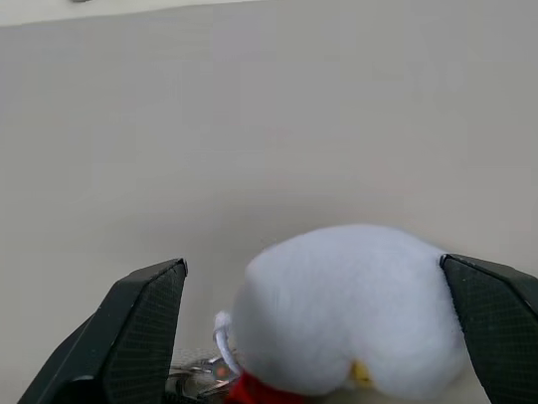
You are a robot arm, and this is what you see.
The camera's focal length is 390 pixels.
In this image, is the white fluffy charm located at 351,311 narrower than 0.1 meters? yes
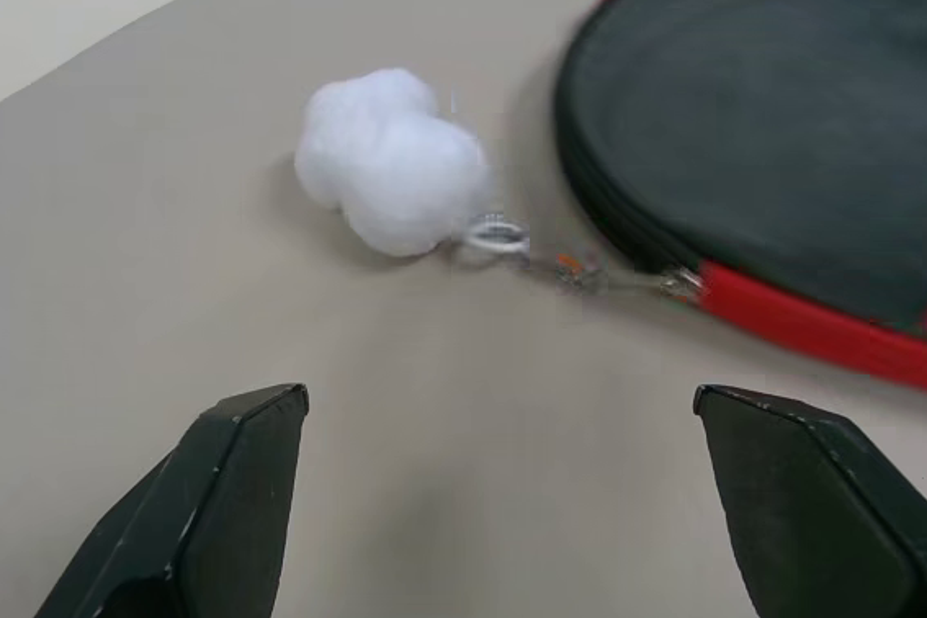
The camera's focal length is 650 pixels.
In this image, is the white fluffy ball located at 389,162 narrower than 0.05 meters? yes
